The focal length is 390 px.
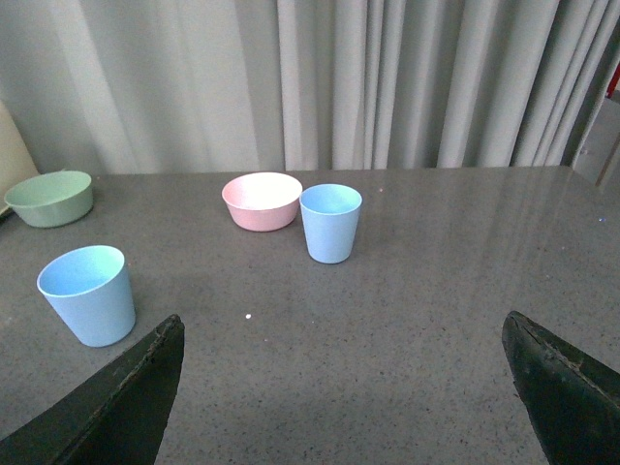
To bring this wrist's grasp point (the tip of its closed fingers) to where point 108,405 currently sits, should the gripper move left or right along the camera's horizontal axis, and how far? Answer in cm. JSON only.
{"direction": "left", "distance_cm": 4.4}

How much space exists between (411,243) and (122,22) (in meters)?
0.562

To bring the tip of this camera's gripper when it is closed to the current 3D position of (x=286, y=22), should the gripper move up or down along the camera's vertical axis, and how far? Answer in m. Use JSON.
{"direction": "up", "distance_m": 0.344}

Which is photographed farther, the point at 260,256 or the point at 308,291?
the point at 260,256

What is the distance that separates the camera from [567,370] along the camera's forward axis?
77 millimetres

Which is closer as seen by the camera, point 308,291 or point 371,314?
point 371,314

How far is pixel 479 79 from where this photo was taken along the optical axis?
0.640 meters

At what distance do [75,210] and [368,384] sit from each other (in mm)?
516

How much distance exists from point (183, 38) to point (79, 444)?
676mm

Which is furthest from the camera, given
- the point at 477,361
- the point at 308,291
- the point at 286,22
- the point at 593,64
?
the point at 593,64

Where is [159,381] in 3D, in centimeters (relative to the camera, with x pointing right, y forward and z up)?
(-3.3, 8.5, -3.2)

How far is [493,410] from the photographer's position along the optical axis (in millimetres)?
324

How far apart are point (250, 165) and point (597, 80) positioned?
61.7 centimetres

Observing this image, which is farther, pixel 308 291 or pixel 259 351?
pixel 308 291

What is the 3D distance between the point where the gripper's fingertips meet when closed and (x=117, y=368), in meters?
0.052

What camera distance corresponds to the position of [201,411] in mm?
328

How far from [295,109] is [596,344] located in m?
0.530

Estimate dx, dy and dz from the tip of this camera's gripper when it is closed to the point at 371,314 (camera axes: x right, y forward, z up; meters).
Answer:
(0.059, 0.319, -0.062)

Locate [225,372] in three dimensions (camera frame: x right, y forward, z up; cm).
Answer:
(-8.0, 36.0, -12.7)

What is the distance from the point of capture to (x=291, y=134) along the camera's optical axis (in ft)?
2.279

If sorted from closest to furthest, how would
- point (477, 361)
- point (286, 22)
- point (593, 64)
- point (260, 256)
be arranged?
point (477, 361) < point (260, 256) < point (286, 22) < point (593, 64)

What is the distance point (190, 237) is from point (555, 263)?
0.491m

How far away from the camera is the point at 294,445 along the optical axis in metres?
0.302

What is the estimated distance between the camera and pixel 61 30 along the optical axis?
0.604 metres

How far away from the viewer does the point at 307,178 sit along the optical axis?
0.713 meters

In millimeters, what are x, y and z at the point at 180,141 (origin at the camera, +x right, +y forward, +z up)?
(-246, 731, 181)

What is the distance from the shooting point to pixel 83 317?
357 mm
